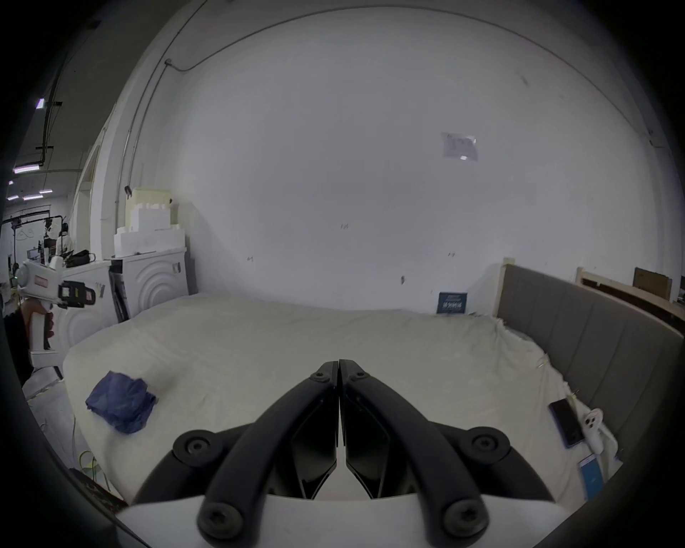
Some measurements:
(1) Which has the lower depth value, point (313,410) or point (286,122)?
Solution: point (313,410)
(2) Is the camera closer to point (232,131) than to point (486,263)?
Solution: nope
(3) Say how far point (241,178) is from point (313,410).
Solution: approximately 1.509 m
